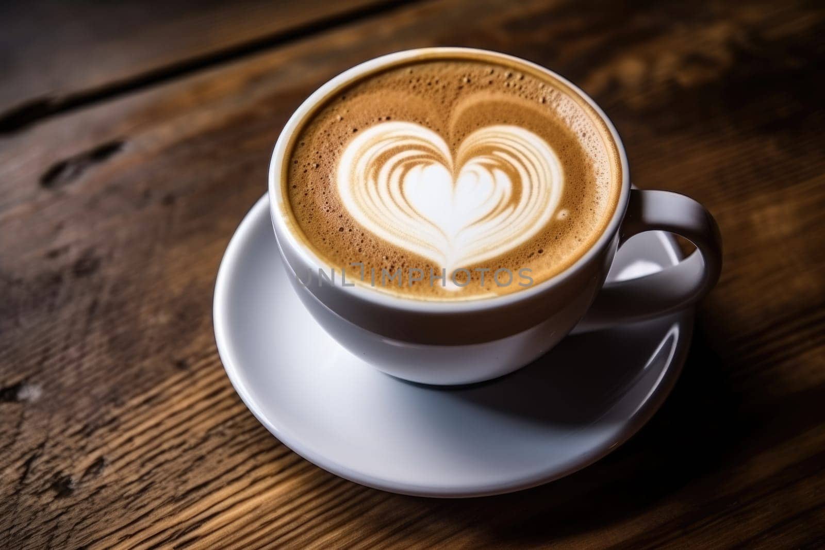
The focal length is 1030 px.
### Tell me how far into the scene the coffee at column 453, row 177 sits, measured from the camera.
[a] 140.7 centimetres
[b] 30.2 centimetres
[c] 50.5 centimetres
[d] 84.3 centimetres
b

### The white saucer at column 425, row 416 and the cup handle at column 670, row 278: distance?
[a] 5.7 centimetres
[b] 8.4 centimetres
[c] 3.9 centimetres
b

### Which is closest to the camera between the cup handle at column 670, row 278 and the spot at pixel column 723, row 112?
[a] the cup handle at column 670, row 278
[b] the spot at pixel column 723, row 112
a

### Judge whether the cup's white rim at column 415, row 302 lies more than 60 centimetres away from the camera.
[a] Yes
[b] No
b

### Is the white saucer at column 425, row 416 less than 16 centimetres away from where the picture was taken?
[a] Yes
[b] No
b

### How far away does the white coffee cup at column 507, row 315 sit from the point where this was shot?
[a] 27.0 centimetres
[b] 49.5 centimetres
a

